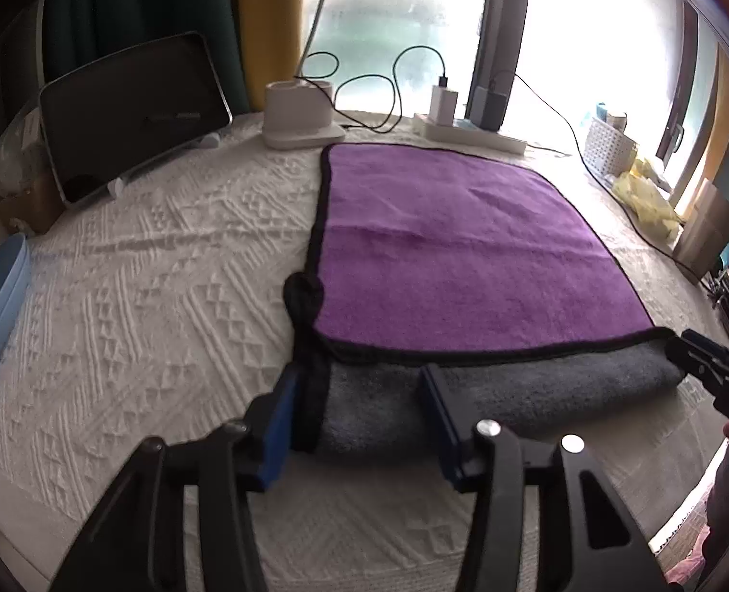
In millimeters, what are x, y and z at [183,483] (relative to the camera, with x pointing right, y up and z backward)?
(-52, -54, -59)

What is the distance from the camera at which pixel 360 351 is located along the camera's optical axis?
12.9 cm

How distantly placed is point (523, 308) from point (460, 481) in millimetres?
135

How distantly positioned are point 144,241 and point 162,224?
0.023m

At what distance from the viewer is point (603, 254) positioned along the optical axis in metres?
0.224

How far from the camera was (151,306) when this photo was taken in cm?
14.5

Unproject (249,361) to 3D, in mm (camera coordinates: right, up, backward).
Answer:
(-55, -32, -132)

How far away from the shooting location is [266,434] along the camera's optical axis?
0.073 m

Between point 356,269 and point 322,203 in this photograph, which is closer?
point 356,269

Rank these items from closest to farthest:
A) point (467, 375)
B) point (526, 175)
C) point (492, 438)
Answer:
point (492, 438), point (467, 375), point (526, 175)

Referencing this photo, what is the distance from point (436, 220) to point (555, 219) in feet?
0.490

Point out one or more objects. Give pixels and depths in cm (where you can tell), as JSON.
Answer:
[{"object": "purple towel", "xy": [463, 258], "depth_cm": 19.1}, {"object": "tablet", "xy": [131, 128]}, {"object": "blue plate", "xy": [2, 301]}]

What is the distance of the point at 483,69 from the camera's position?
445mm

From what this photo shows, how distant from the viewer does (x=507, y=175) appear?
0.308 metres

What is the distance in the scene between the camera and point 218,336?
13.9 cm

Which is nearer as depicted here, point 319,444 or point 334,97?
point 319,444

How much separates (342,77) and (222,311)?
556 mm

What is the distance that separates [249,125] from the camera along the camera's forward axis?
0.369 metres
